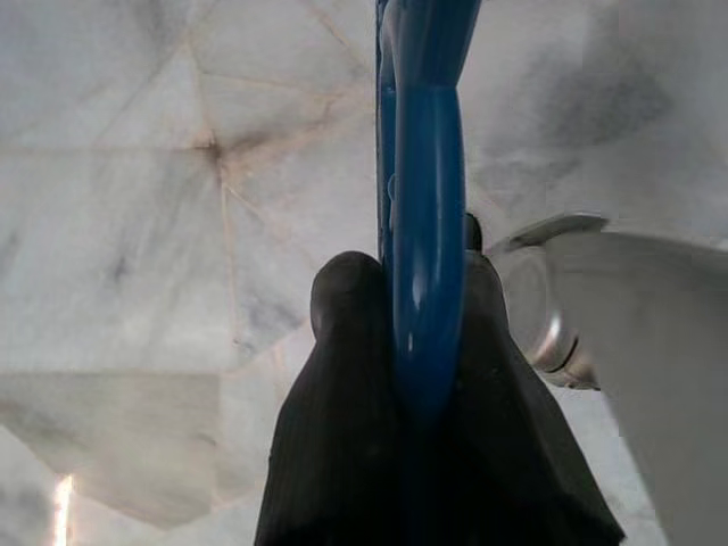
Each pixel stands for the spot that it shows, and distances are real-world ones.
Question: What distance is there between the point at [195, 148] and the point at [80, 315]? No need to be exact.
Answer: 31 centimetres

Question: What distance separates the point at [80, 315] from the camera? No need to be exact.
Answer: 69 centimetres

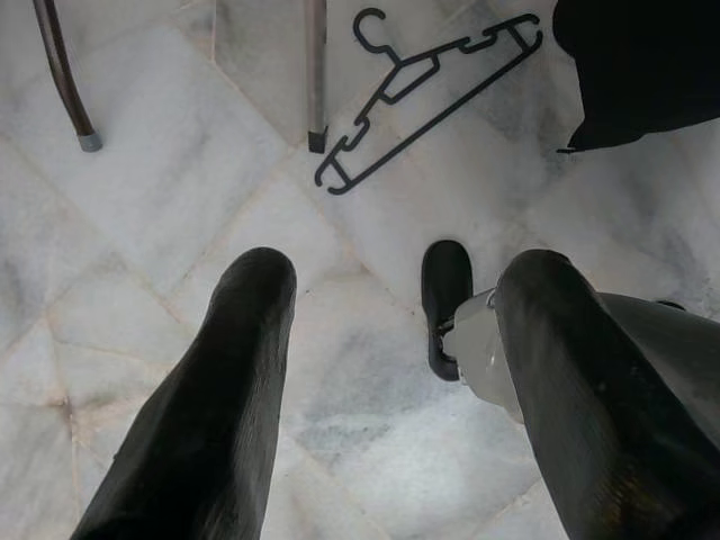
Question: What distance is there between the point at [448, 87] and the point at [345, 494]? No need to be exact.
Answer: 59 centimetres

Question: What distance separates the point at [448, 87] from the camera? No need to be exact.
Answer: 61 centimetres

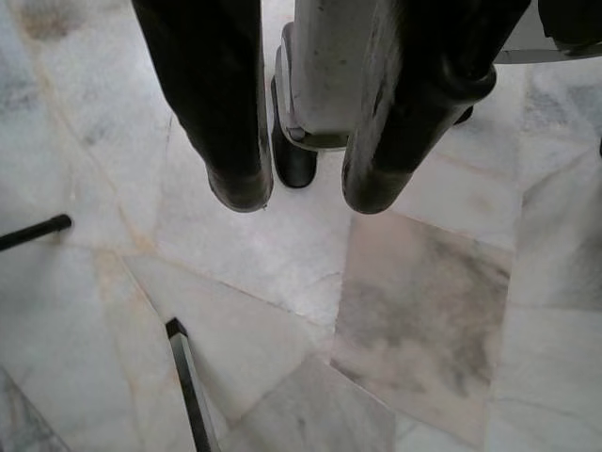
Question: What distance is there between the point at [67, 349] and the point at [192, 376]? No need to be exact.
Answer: 23 centimetres

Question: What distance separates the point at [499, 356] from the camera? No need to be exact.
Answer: 68 centimetres

